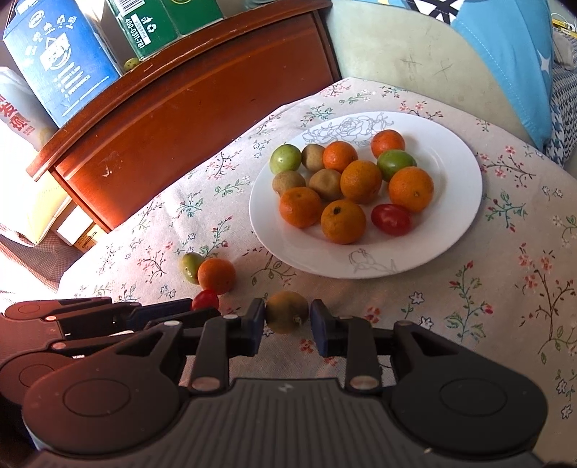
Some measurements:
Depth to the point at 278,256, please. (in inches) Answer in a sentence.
The distance from the camera to the point at 278,256 is 7.6 in.

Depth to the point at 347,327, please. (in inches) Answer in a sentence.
The distance from the camera to the point at 347,327 is 3.7 in.

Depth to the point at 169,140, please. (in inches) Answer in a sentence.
The distance from the camera to the point at 169,140 is 12.8 in.

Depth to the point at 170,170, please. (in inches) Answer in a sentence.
The distance from the camera to the point at 170,170 is 13.9 in.

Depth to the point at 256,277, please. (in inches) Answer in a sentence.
The distance from the camera to the point at 256,277 is 8.2 in.

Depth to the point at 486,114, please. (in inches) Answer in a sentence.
The distance from the camera to the point at 486,114 is 7.8 in.

